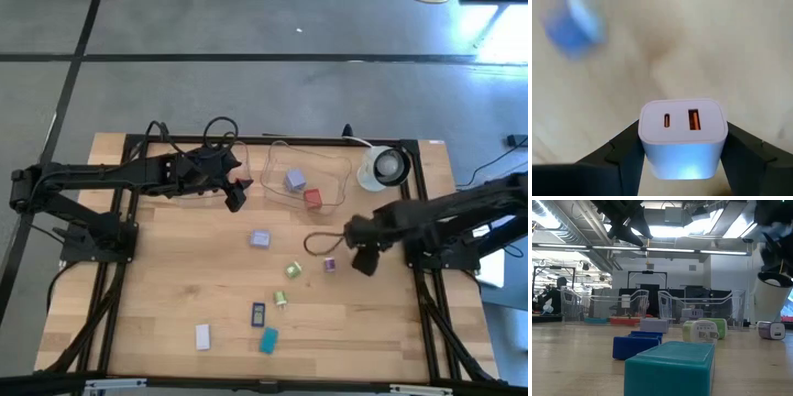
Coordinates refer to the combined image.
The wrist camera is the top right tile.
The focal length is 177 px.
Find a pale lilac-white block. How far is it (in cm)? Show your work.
Position in the image: (682, 130)
Edges: (640, 139), (725, 139)
Size in pixels = 725 − 640 = 85 px
True size ≈ 3.9 cm
Depth = focal length × true size / size in pixels = 177 × 3.9 / 85 = 8.1 cm
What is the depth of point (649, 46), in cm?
17.0
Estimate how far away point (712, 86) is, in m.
0.181
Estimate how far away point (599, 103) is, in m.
0.185
